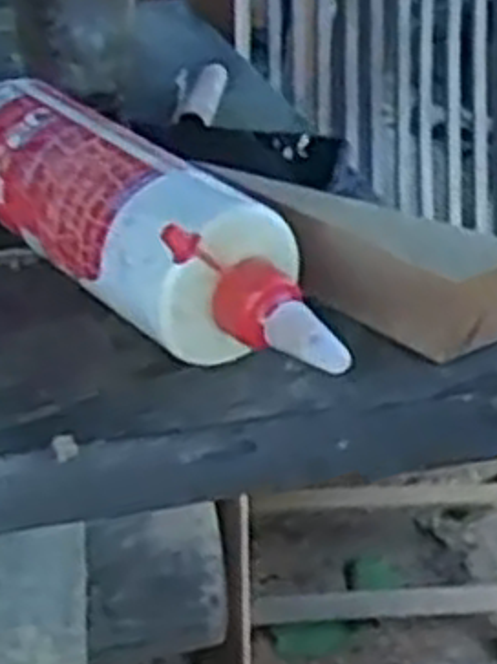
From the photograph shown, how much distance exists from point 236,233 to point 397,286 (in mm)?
81

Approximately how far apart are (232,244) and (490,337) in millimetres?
119

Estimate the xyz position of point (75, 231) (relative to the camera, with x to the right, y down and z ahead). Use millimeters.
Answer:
(-69, -40, 512)

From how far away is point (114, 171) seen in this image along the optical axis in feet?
1.676

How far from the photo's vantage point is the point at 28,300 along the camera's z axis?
554mm

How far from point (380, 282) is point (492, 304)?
4.6 centimetres

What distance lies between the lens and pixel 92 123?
0.548m

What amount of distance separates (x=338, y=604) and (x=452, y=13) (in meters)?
0.752

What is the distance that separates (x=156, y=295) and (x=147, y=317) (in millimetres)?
15

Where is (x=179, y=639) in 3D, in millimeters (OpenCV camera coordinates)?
(-59, 266, 1111)

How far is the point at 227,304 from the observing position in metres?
0.470

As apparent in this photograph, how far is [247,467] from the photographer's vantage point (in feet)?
1.564

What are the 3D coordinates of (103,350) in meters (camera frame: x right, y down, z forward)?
(-0.058, 0.007, 0.511)

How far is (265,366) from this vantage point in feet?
1.636

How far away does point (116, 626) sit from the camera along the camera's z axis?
1.078 m

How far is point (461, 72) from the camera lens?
163.5 cm

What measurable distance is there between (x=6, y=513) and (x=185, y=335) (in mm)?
92

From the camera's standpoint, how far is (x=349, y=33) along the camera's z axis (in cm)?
158.5
